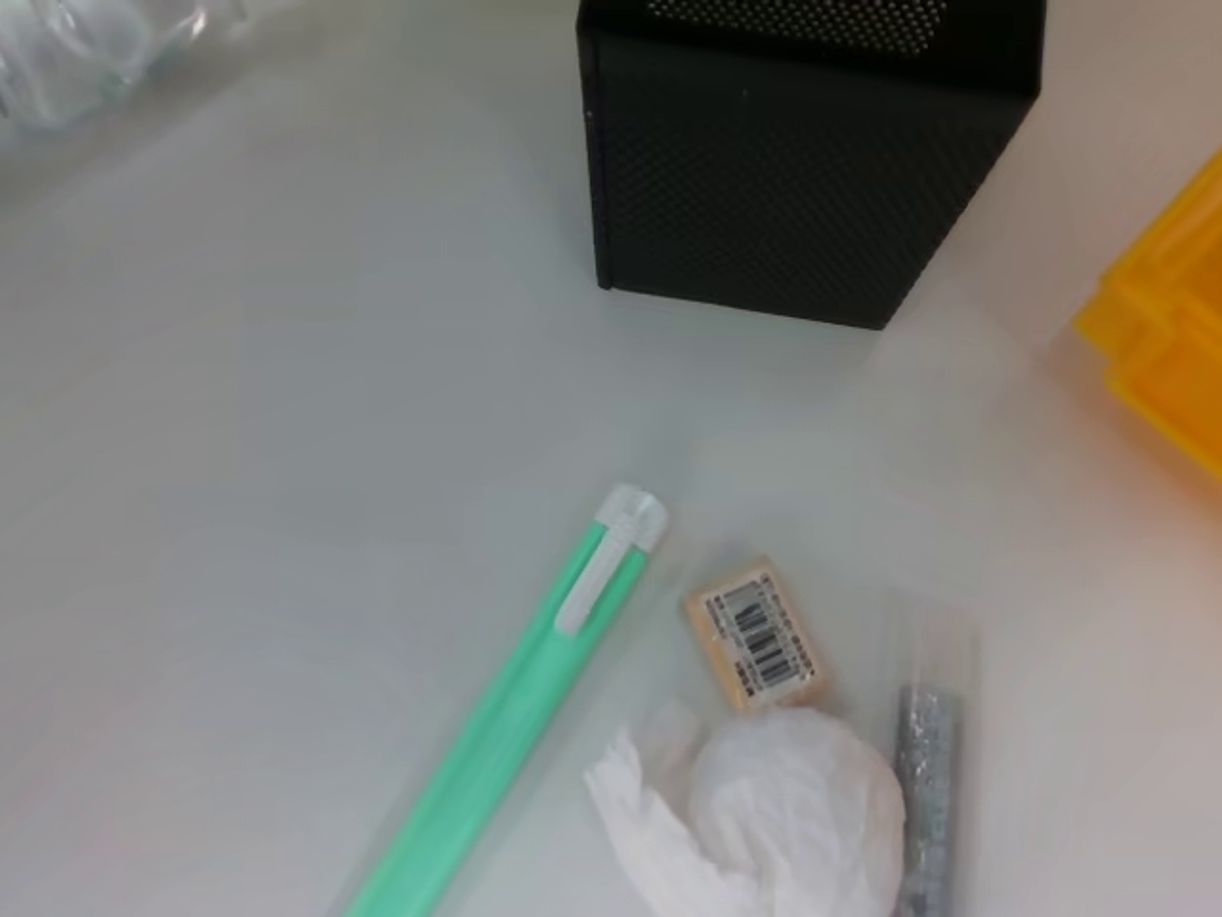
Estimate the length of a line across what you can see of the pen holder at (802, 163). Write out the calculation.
True span ≈ 7.3 cm
Opposite edges: (589, 165), (993, 165)
Span in pixels = 993 - 589 = 404 px
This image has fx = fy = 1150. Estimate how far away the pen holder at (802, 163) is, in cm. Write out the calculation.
Depth = focal length × true span / span in pixels = 1150 × 7.3 / 404 = 20.8 cm
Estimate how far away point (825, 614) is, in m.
0.264
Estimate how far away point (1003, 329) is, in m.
0.281
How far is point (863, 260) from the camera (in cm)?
24.3
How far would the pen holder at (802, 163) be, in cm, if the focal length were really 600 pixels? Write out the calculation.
Depth = focal length × true span / span in pixels = 600 × 7.3 / 404 = 10.8 cm
